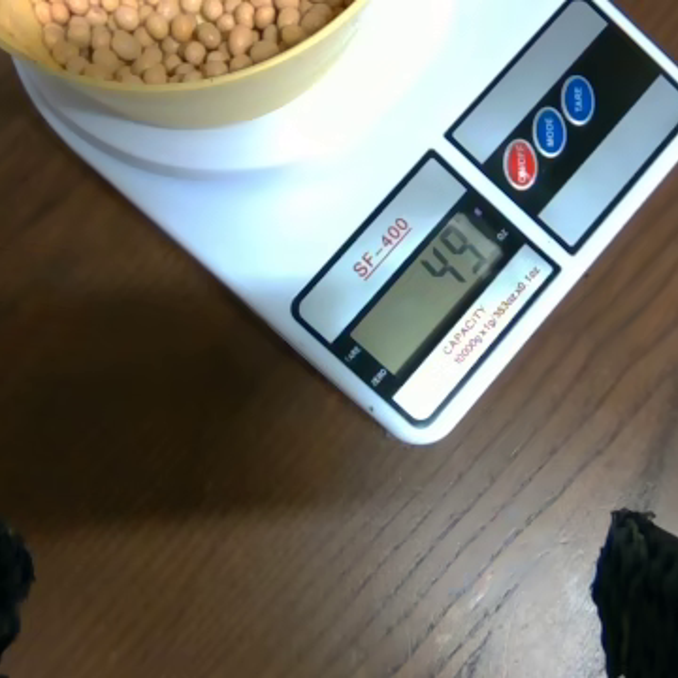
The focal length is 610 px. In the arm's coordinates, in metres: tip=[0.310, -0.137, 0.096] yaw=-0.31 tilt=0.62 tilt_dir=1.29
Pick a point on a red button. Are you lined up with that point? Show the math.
Red button: at (520, 153)
Going straight down, the gripper lands at: (319, 501)
Gap right in the image: about 0.061 m
Gap up in the image: about 0.106 m
Image right, in the arm's axes = (cos(yaw), sin(yaw)) = (cos(-0.31), sin(-0.31)) = (0.952, -0.305)
Image up, in the arm's axes = (-sin(yaw), cos(yaw)) = (0.305, 0.952)
Move = gap right * image right + gap up * image up = 0.061 * (0.952, -0.305) + 0.106 * (0.305, 0.952) = (0.090, 0.082) m
New position = tip + move = (0.310, -0.137) + (0.090, 0.082) = (0.400, -0.055) m
Distance to move = sqrt(0.090^2 + 0.082^2) = 0.122 m
Lined up (within 0.02 m)? 0.122 >= 0.02, so no
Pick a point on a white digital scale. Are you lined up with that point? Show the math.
White digital scale: at (402, 213)
Going straight down, the gripper lands at: (319, 501)
Gap right in the image: about 0.023 m
Gap up in the image: about 0.084 m
Image right, in the arm's axes = (cos(yaw), sin(yaw)) = (cos(-0.31), sin(-0.31)) = (0.952, -0.305)
Image up, in the arm's axes = (-sin(yaw), cos(yaw)) = (0.305, 0.952)
Move = gap right * image right + gap up * image up = 0.023 * (0.952, -0.305) + 0.084 * (0.305, 0.952) = (0.048, 0.073) m
New position = tip + move = (0.310, -0.137) + (0.048, 0.073) = (0.358, -0.064) m
Distance to move = sqrt(0.048^2 + 0.073^2) = 0.087 m
Lined up (within 0.02 m)? 0.087 >= 0.02, so no
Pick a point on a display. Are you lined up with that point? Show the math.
Display: at (452, 264)
Going straight down, the gripper lands at: (319, 501)
Gap right in the image: about 0.038 m
Gap up in the image: about 0.070 m
Image right, in the arm's axes = (cos(yaw), sin(yaw)) = (cos(-0.31), sin(-0.31)) = (0.952, -0.305)
Image up, in the arm's axes = (-sin(yaw), cos(yaw)) = (0.305, 0.952)
Move = gap right * image right + gap up * image up = 0.038 * (0.952, -0.305) + 0.070 * (0.305, 0.952) = (0.058, 0.055) m
New position = tip + move = (0.310, -0.137) + (0.058, 0.055) = (0.368, -0.082) m
Distance to move = sqrt(0.058^2 + 0.055^2) = 0.080 m
Lined up (within 0.02 m)? 0.080 >= 0.02, so no
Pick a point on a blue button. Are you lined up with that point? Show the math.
Blue button: at (579, 96)
Going straight down, the gripper lands at: (319, 501)
Gap right in the image: about 0.081 m
Gap up in the image: about 0.126 m
Image right, in the arm's axes = (cos(yaw), sin(yaw)) = (cos(-0.31), sin(-0.31)) = (0.952, -0.305)
Image up, in the arm's axes = (-sin(yaw), cos(yaw)) = (0.305, 0.952)
Move = gap right * image right + gap up * image up = 0.081 * (0.952, -0.305) + 0.126 * (0.305, 0.952) = (0.116, 0.095) m
New position = tip + move = (0.310, -0.137) + (0.116, 0.095) = (0.426, -0.042) m
Distance to move = sqrt(0.116^2 + 0.095^2) = 0.150 m
Lined up (within 0.02 m)? 0.150 >= 0.02, so no
